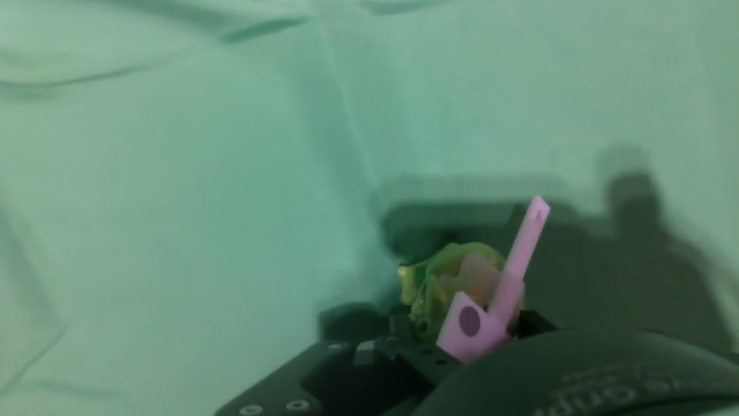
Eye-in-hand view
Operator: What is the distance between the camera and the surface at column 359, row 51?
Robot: 10 in
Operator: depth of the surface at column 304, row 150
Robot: 10 in
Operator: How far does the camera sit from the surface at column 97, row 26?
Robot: 9 in
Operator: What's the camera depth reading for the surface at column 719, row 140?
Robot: 10 in
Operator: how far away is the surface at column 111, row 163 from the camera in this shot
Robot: 10 in
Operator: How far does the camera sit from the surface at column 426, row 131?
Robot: 10 in
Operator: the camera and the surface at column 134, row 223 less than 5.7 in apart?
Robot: Nope
